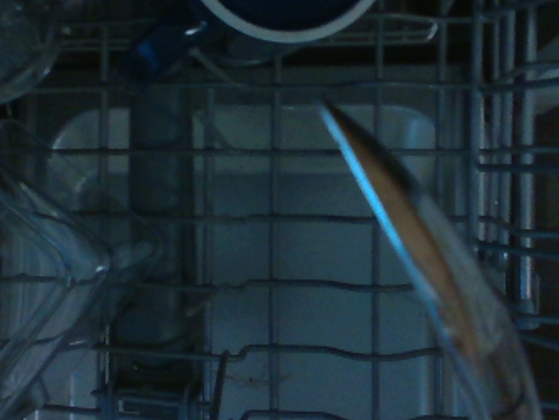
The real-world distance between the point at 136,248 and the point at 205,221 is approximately 1.4in.
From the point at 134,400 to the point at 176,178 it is 4.3in.
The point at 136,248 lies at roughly 18.7in from the camera.
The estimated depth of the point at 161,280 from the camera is 19.1in.
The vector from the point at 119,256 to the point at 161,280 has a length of 1.1in.
